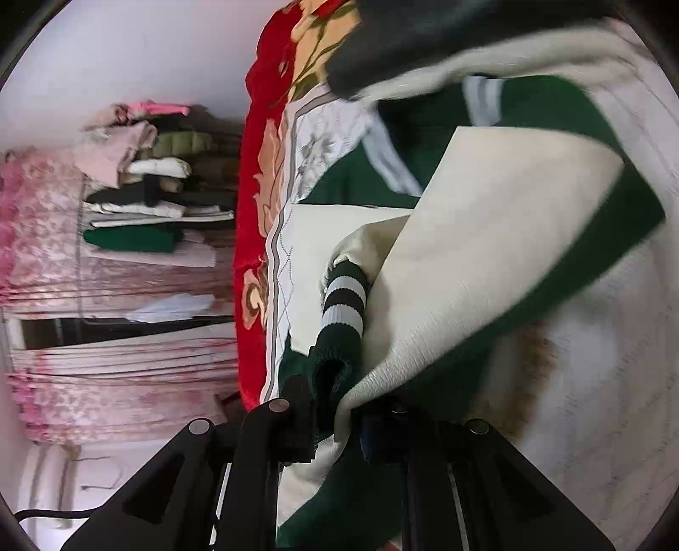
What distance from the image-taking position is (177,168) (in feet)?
3.479

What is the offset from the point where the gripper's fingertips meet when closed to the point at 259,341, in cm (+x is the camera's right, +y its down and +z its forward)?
(-20.2, 9.3, 47.9)

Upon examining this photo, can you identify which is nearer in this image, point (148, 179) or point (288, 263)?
point (288, 263)

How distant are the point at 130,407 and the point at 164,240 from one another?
1.338m

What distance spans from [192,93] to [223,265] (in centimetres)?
120.7

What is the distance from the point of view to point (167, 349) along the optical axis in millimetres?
1585

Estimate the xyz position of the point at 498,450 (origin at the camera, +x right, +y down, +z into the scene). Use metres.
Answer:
(0.045, 0.047, 0.055)

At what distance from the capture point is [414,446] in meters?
0.062

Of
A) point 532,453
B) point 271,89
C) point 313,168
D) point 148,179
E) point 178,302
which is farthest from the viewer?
point 178,302

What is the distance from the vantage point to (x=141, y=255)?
1.164 metres

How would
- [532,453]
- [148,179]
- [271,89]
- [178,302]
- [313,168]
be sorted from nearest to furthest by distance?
[532,453], [313,168], [271,89], [148,179], [178,302]

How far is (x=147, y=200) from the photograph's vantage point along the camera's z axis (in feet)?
3.510

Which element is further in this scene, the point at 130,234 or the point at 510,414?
the point at 130,234

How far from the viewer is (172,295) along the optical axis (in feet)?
5.032

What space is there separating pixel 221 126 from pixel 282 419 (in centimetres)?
192.7

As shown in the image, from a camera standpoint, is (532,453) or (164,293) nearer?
(532,453)

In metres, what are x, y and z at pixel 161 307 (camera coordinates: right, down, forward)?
(-1.170, 0.122, 1.420)

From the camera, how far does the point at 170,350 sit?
1.599 metres

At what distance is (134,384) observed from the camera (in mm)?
1410

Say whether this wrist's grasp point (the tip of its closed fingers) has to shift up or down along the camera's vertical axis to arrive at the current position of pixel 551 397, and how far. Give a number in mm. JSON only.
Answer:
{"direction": "down", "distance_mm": 43}

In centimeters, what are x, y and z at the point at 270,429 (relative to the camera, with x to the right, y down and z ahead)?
(-2.2, 4.3, 6.9)

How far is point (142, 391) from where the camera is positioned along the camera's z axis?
4.757ft

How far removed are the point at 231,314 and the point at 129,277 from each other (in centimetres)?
82.9

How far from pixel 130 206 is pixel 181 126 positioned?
21.83 inches

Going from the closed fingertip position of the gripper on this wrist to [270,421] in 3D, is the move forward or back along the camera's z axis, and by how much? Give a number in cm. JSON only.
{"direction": "back", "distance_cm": 5.7}

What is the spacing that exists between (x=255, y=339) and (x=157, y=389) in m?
1.629

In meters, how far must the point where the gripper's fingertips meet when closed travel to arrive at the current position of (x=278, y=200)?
0.417
